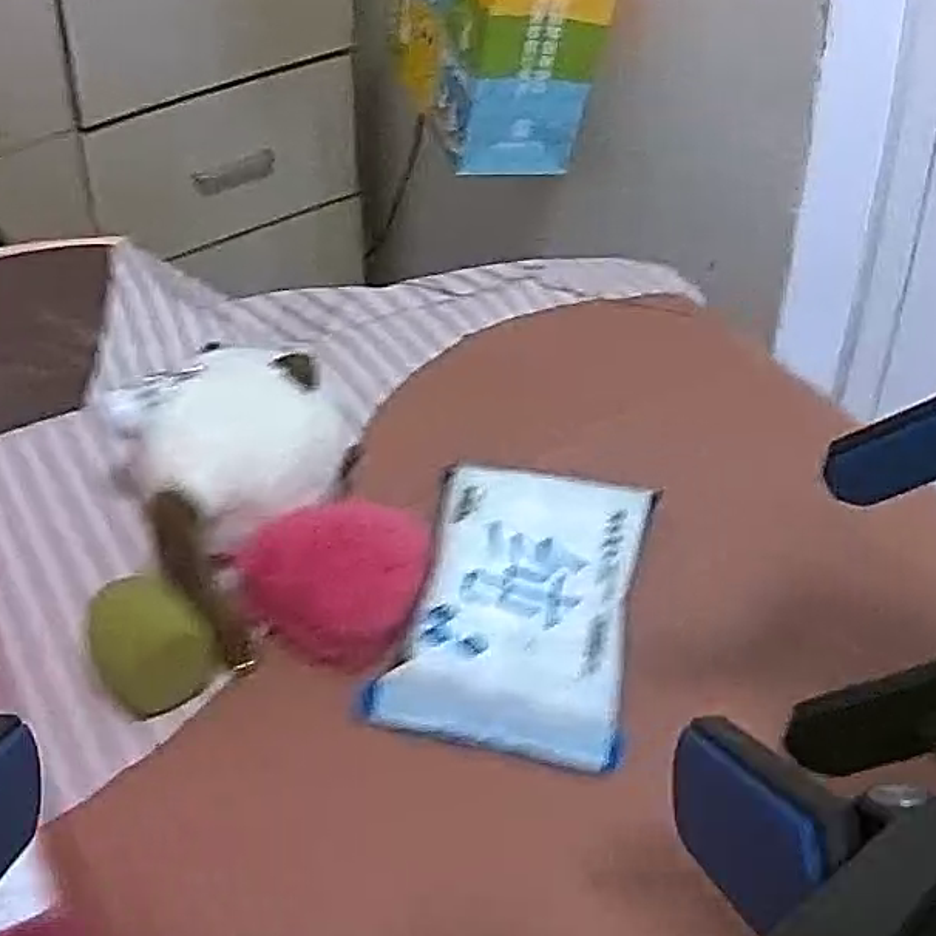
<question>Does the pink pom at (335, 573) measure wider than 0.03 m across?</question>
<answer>Yes.</answer>
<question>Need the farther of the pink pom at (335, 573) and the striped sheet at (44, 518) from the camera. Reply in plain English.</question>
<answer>The striped sheet, I'd say.</answer>
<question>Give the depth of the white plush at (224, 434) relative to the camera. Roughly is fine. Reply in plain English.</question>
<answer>That's 0.40 m.</answer>
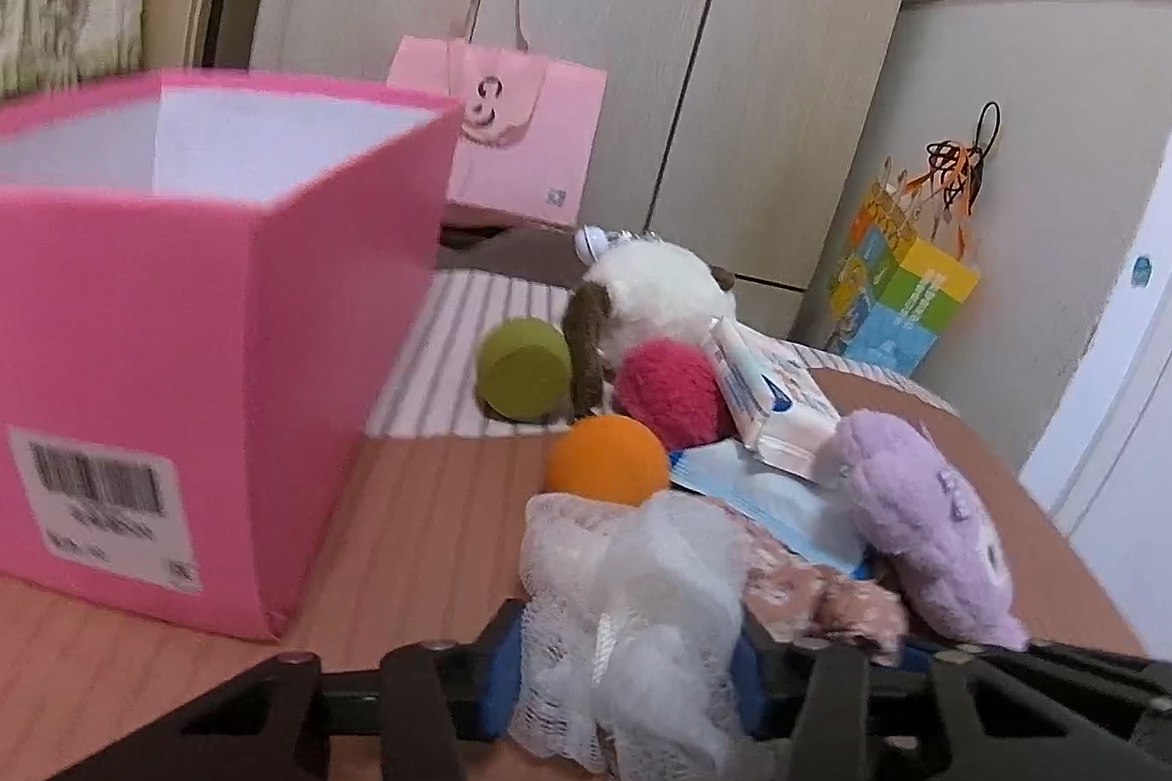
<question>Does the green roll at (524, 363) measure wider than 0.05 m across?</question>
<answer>No.</answer>
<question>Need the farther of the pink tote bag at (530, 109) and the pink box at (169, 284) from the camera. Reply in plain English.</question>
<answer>The pink tote bag, I'd say.</answer>
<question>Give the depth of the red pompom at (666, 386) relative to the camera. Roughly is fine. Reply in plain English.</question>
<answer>That's 0.26 m.</answer>
